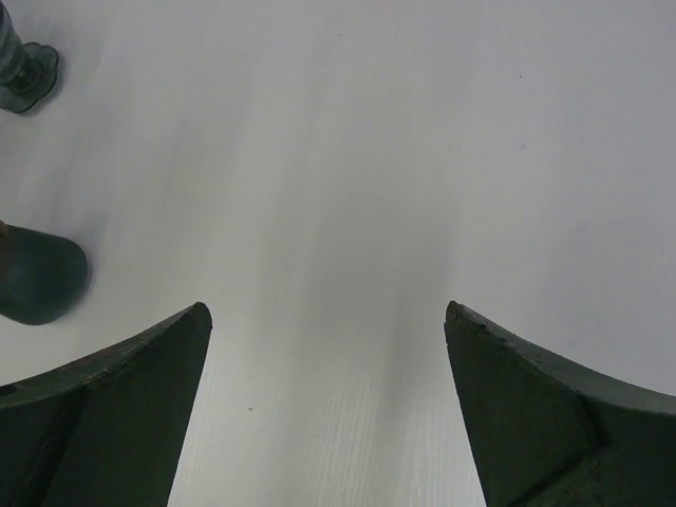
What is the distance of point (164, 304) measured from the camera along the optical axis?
381mm

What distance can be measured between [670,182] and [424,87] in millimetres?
207

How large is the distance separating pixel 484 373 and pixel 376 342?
21.9 centimetres

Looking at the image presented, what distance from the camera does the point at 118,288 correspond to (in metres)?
0.398

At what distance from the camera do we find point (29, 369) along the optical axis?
1.313 ft

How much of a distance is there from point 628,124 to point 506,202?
113 millimetres

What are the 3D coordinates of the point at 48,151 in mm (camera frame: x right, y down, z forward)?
(-332, -121, 468)

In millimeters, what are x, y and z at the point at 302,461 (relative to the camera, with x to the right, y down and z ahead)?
(-27, 158, 319)

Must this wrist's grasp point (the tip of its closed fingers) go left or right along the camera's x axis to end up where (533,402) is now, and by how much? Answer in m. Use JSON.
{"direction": "right", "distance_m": 0.044}

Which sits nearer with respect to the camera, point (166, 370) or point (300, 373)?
point (166, 370)

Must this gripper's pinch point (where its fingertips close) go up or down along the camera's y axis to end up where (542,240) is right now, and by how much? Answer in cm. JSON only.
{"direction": "up", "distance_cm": 3.3}

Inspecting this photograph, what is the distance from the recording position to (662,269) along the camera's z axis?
29.1cm

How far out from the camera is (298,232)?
36.7 cm

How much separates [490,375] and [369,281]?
0.235 metres

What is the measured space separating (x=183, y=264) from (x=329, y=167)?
0.163 metres

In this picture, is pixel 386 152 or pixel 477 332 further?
pixel 386 152

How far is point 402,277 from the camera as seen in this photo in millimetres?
335

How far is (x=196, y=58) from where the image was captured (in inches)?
17.61

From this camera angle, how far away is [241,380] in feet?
1.136

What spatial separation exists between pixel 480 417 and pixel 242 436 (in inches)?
10.60

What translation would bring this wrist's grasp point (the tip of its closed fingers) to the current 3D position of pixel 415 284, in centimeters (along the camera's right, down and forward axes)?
(6.6, 0.2, 18.2)

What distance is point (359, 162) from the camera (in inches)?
14.55

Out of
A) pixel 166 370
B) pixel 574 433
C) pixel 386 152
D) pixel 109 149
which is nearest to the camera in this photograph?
pixel 574 433

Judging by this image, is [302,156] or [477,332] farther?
[302,156]

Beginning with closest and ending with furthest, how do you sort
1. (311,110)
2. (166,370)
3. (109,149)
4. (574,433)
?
(574,433) < (166,370) < (311,110) < (109,149)

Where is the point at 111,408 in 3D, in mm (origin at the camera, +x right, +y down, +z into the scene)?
(-45, 30, 82)

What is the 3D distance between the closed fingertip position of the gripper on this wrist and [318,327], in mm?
197
